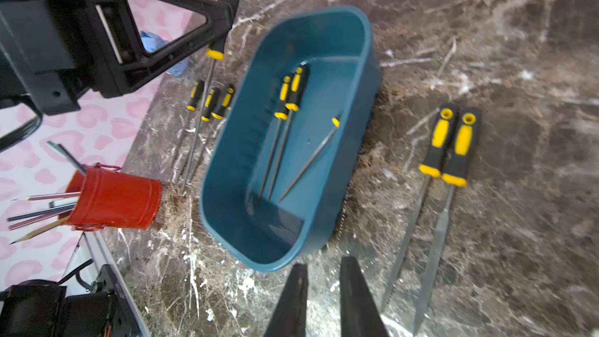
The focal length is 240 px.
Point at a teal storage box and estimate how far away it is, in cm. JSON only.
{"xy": [270, 231], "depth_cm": 28.0}
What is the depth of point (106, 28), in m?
0.12
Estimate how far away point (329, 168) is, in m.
0.19
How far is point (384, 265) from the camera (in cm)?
20.8
